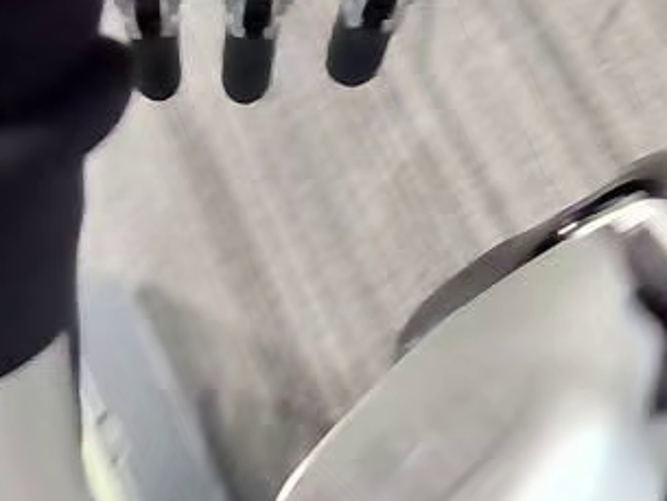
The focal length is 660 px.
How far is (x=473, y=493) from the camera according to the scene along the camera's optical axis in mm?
139

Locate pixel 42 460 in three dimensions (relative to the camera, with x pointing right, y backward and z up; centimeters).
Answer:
(-3.2, -7.2, -2.3)

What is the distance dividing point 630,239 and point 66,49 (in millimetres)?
242

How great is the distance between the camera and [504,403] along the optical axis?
15.1 centimetres

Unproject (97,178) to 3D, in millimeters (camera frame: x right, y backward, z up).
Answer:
(-164, -441, 49)

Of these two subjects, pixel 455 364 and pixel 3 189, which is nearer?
pixel 3 189

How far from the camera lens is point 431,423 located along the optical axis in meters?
0.154

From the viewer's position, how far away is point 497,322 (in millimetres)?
173

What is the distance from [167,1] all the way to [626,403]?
125 mm

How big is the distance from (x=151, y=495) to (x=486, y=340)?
0.768 feet

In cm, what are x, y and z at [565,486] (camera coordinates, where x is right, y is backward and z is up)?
(4.2, -13.7, -4.3)

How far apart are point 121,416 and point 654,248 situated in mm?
259

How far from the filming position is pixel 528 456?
5.54 inches

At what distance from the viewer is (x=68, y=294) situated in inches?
2.73

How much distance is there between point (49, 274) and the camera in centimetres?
6.3

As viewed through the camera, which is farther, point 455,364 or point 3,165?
point 455,364

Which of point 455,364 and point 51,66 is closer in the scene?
point 51,66

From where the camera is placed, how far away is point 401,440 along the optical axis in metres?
0.153

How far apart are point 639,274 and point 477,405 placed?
13.1 centimetres

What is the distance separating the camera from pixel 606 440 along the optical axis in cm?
14.2

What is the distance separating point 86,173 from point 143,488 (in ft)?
0.712
